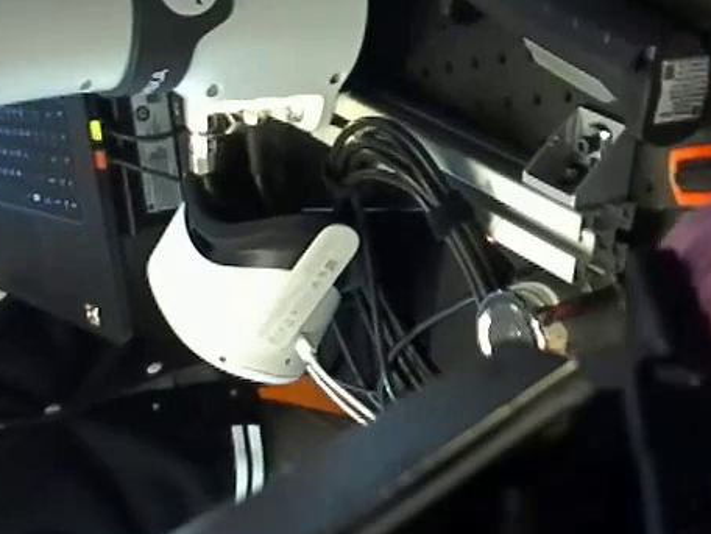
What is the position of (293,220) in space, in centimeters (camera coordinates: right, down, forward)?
(-3.6, -2.8, 69.8)

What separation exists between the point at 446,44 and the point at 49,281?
0.488m

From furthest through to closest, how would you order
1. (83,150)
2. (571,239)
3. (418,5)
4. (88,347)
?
(88,347)
(83,150)
(418,5)
(571,239)

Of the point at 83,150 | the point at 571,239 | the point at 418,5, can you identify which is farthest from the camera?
the point at 83,150

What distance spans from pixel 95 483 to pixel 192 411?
0.123 metres

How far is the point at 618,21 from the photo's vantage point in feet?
1.701

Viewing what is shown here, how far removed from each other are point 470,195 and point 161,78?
179mm

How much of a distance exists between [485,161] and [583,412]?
502 millimetres

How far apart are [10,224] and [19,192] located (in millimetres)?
46

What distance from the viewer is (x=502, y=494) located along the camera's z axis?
11.4cm

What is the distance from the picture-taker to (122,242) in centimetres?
88.9

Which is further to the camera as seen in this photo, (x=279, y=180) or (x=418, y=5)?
(x=279, y=180)

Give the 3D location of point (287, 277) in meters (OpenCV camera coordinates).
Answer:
(-0.039, 0.006, 0.701)

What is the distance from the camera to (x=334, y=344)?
2.559 feet

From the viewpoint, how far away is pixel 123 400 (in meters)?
1.283

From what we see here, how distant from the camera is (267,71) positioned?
2.137 ft

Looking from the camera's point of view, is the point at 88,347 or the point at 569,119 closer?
the point at 569,119

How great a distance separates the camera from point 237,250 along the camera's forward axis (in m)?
0.713

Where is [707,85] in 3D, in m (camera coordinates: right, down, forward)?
(0.166, -0.086, 0.522)

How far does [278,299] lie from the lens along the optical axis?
0.705 metres

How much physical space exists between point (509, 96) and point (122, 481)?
32.07 inches

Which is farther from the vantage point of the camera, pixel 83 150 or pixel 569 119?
pixel 83 150

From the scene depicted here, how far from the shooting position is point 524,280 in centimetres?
61.6
